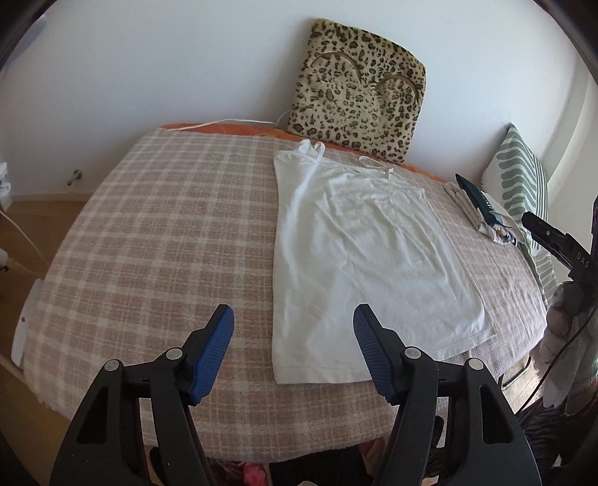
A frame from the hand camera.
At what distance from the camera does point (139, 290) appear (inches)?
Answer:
about 7.8 in
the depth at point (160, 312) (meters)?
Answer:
about 0.190 m
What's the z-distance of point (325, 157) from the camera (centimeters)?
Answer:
about 48.9 cm
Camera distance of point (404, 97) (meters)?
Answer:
about 0.493 m
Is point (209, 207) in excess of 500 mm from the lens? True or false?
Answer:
false
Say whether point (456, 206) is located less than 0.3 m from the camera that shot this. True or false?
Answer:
false
